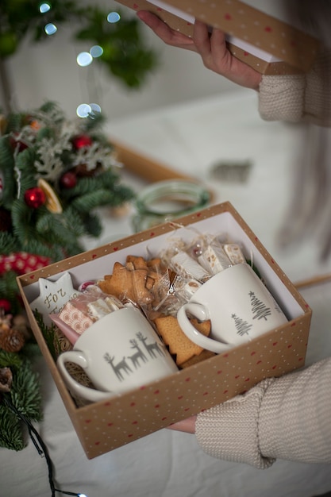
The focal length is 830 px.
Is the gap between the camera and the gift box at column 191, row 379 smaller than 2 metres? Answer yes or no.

yes

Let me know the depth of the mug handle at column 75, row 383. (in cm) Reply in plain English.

From the lens, the mug handle at column 75, row 383 is about 87.4 centimetres away.

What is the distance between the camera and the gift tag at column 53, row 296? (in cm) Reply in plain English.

In this image, the depth of the gift tag at column 53, row 296 is roughly 98.7 centimetres.

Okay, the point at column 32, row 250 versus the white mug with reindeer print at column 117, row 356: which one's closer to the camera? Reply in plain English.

Measured from the camera, the closer of the point at column 32, row 250 and the white mug with reindeer print at column 117, row 356 is the white mug with reindeer print at column 117, row 356.

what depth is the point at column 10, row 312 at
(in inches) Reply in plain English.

The point at column 10, row 312 appears at a camera distance of 42.9 inches.

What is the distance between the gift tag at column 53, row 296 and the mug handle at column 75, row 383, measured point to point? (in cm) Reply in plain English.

The 3D distance between the gift tag at column 53, row 296 and the mug handle at column 75, row 383 comes to 14.6 centimetres.

